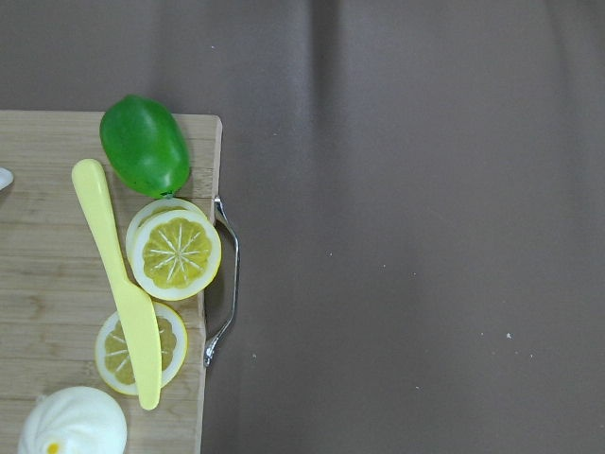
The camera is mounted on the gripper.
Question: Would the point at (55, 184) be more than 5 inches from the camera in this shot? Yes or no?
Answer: yes

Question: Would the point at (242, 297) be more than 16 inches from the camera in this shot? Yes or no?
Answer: no

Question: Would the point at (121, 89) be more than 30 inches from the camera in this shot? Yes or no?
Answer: no

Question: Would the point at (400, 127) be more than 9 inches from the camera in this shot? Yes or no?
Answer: yes

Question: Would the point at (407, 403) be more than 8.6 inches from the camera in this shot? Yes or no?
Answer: yes

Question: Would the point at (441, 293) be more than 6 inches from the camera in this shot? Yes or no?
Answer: yes

